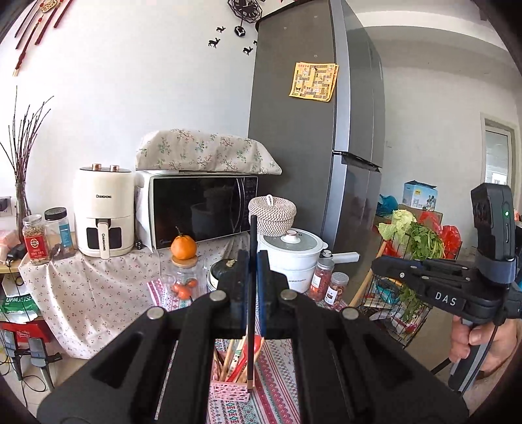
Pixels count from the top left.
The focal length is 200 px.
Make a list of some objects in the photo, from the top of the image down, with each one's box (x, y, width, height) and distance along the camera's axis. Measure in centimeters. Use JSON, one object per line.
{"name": "gray refrigerator", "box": [249, 0, 136, 255], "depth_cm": 78.5}
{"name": "white air fryer", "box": [74, 164, 60, 95], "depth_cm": 50.1}
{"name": "microwave oven", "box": [135, 171, 122, 79], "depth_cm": 70.4}
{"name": "woven basket", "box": [248, 195, 49, 42], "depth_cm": 64.0}
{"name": "green leafy vegetable", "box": [378, 209, 38, 35], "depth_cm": 49.2}
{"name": "white electric pot", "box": [258, 228, 101, 65], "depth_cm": 57.8}
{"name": "orange fruit", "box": [171, 232, 26, 28], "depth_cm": 55.2}
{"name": "glass jar", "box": [162, 256, 44, 45], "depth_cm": 55.6}
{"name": "glass jar", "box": [308, 258, 27, 43], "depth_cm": 58.4}
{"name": "glass jar", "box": [324, 272, 25, 36], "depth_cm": 53.8}

